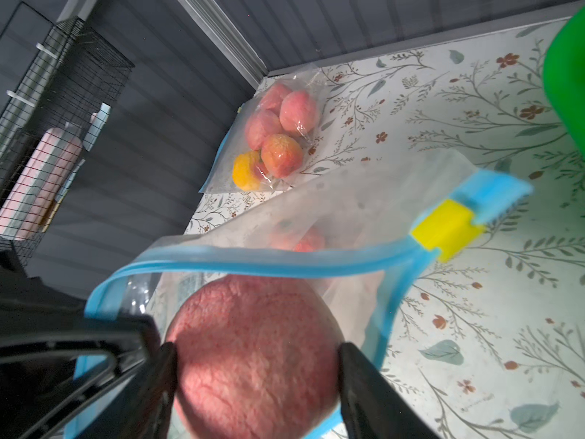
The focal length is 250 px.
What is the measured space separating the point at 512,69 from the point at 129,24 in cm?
63.4

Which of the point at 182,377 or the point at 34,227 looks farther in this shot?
the point at 34,227

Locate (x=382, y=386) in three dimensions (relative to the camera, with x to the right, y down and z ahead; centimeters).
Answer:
(2.5, 4.4, 7.5)

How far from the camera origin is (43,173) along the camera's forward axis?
31.3 centimetres

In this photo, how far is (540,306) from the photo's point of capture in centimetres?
23.3

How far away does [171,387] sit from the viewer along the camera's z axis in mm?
83

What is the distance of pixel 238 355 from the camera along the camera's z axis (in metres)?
0.08

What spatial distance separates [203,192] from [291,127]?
1.026ft

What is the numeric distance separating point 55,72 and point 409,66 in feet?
1.98

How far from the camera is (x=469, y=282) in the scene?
0.26 m

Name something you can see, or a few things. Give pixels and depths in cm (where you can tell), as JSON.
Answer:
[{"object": "yellow slider", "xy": [447, 226]}, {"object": "pink peach", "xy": [255, 353], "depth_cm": 8.1}]

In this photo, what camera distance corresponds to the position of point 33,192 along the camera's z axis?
0.31 meters

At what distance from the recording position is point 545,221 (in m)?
0.25

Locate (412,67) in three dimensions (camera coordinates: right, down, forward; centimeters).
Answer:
(17.4, -21.0, 38.8)

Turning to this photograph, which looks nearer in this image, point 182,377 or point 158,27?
point 182,377

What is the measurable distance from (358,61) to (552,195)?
0.34 meters

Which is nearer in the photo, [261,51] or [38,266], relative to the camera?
[38,266]

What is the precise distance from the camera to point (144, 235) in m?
0.59
